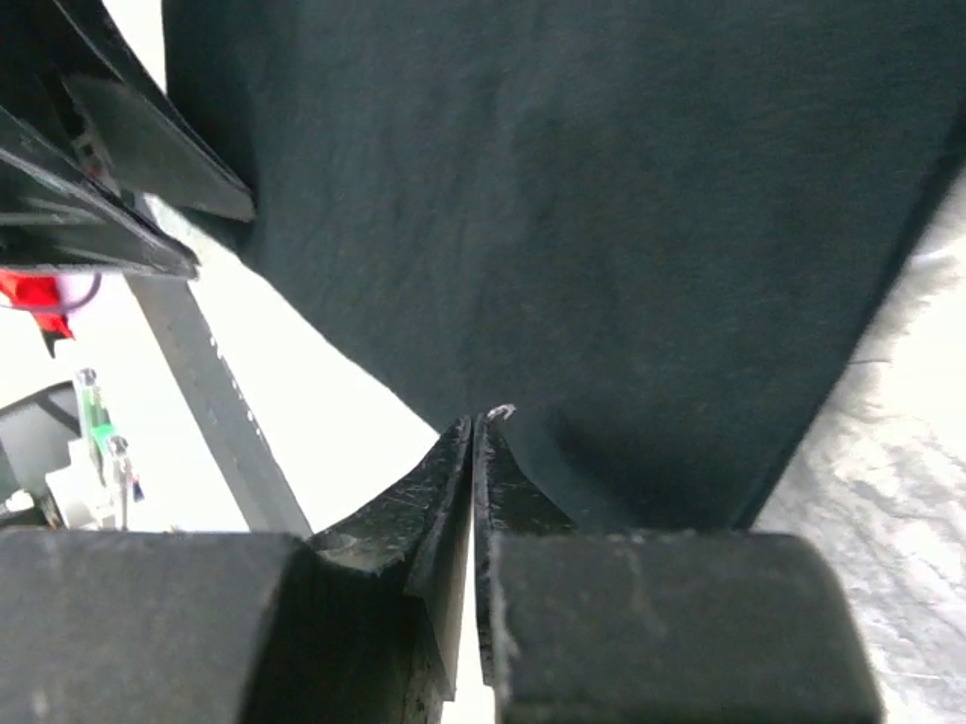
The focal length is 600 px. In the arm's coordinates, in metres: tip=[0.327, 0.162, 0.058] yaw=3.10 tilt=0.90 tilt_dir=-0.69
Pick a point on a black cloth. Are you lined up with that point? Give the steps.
Black cloth: at (628, 219)
Going straight down, the gripper lands at: (570, 387)
Gap right in the image ≈ 0.015 m
Gap up in the image ≈ 0.050 m
Image right, in the arm's axes = (cos(yaw), sin(yaw)) = (cos(3.10), sin(3.10)) = (-0.999, 0.042)
Image up, in the arm's axes = (-sin(yaw), cos(yaw)) = (-0.042, -0.999)
Move = gap right × image right + gap up × image up = 0.015 × (-0.999, 0.042) + 0.050 × (-0.042, -0.999) = (-0.017, -0.049) m
Goal = tip + move = (0.327, 0.162) + (-0.017, -0.049) = (0.310, 0.113) m
Length of the move = √((-0.017)² + (-0.049)²) = 0.052 m
Lined up (within 0.02 m)? 0.052 ≥ 0.02, so no
